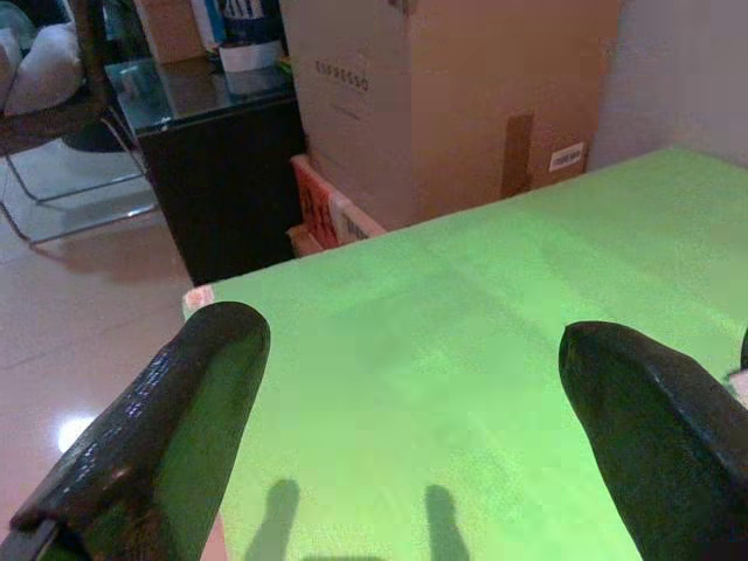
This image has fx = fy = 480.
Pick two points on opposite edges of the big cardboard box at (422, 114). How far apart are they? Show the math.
True span: about 43.4 cm
Endpoints: (302, 114), (597, 114)
Span in the image = 597 - 302 = 295 px
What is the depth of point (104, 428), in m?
0.061
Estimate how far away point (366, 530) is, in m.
0.230
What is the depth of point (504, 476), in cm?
25.0
